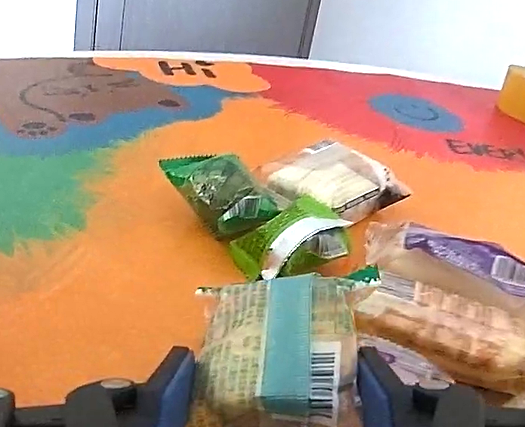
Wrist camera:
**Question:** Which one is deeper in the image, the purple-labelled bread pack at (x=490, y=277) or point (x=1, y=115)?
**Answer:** point (x=1, y=115)

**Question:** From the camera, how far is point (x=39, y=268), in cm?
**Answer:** 24.3

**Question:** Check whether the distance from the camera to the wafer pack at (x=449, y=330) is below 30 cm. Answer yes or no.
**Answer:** yes

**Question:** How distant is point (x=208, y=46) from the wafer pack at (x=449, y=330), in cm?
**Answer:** 185.1

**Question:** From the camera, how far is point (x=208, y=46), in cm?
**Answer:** 193.2

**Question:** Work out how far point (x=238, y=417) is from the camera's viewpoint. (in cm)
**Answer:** 12.9

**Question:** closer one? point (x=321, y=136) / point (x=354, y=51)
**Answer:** point (x=321, y=136)

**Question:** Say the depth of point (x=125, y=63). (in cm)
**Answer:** 49.4

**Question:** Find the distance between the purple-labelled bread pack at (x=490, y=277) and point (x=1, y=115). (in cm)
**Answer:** 33.2

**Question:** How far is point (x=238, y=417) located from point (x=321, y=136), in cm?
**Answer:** 31.5

